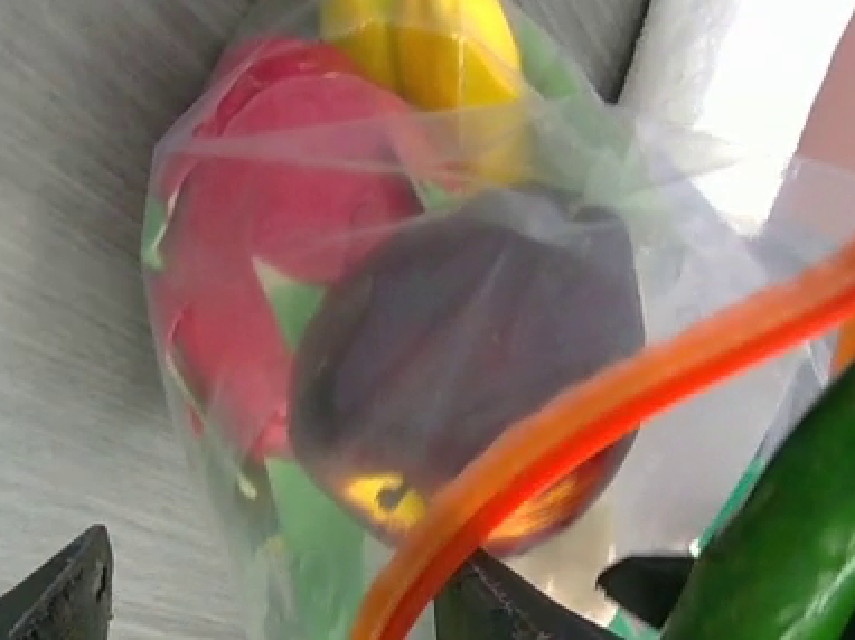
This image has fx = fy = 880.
the yellow banana seen at (446, 27) lateral position vs fingertips (millimeters)	44 to the right
the orange-red zip strip seen at (636, 397) left or right of hand	right
the yellow banana seen at (446, 27) ahead of fingertips along the tool axis (millimeters)	156
approach-axis distance from fingertips to the pink-red dragon fruit seen at (280, 162) (millimeters)	120
